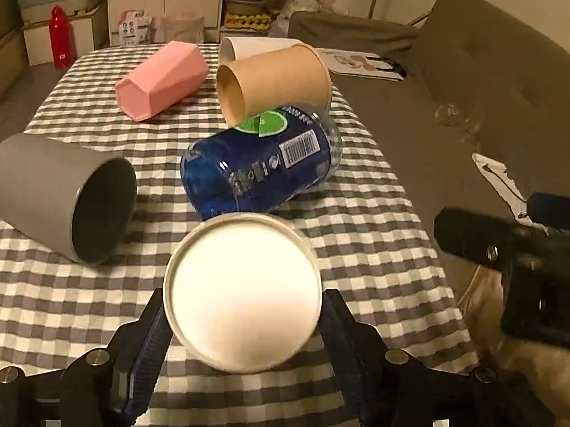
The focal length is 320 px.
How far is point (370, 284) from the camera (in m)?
0.21
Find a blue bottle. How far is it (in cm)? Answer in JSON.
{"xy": [253, 167], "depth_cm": 18.6}
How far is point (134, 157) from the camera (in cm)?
27.1
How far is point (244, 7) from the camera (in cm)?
176.3
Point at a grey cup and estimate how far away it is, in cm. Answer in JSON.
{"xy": [70, 197], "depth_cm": 15.1}
